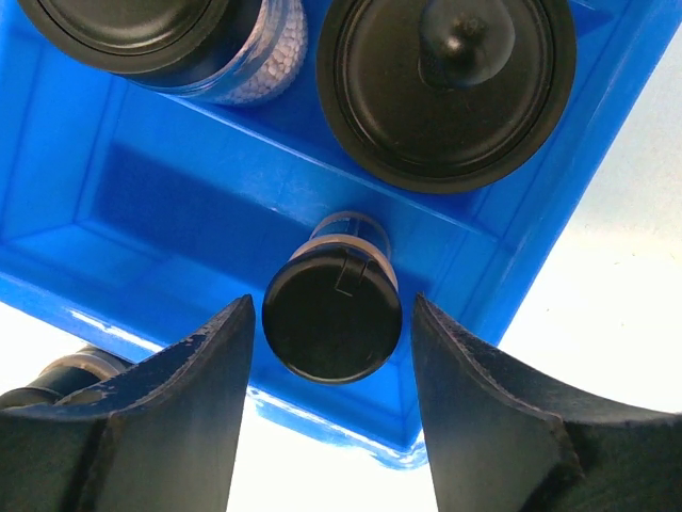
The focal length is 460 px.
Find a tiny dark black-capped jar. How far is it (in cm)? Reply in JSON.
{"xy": [330, 325], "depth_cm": 13.2}
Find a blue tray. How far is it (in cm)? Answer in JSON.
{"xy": [30, 160], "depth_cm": 18.1}
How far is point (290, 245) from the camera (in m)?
0.237
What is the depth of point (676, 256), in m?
0.227
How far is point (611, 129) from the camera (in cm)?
13.6
